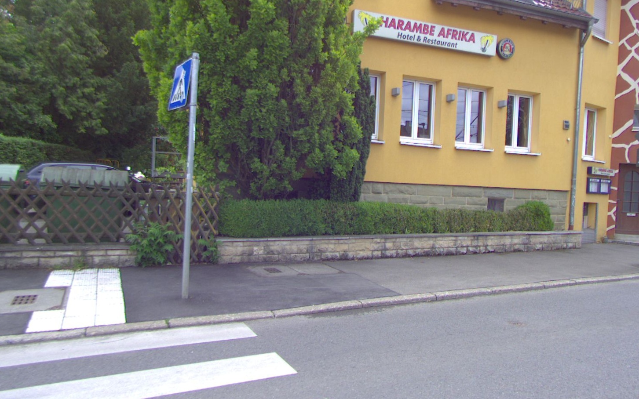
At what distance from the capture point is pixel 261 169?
759 centimetres

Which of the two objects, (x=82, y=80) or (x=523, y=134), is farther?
(x=82, y=80)

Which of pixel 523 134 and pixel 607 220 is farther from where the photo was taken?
pixel 607 220

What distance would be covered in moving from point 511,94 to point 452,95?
2.30m

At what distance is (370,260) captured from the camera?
8195mm

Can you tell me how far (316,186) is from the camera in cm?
910

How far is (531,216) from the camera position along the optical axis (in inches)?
458

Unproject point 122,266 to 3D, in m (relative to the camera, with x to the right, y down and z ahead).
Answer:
(-2.99, 0.98, 6.52)

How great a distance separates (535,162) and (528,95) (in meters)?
1.82

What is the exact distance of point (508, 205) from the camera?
465 inches

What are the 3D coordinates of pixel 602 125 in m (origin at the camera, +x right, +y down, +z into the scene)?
(8.81, -2.22, 13.66)

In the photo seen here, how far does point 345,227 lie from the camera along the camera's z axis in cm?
891

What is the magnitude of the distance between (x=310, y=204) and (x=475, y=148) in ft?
17.6

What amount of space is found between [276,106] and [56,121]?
1705cm

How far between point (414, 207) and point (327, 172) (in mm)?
2173

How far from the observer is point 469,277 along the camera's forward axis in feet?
24.1

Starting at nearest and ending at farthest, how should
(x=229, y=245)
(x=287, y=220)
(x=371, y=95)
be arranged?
(x=229, y=245) → (x=287, y=220) → (x=371, y=95)

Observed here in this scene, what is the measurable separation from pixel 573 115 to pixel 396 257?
757cm

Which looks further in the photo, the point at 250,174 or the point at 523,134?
the point at 523,134

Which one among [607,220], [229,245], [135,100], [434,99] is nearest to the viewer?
[229,245]

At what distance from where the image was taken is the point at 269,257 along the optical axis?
7.76 m

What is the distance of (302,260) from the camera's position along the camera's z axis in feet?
26.2

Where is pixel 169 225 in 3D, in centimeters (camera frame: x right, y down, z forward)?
(-252, 42, 721)
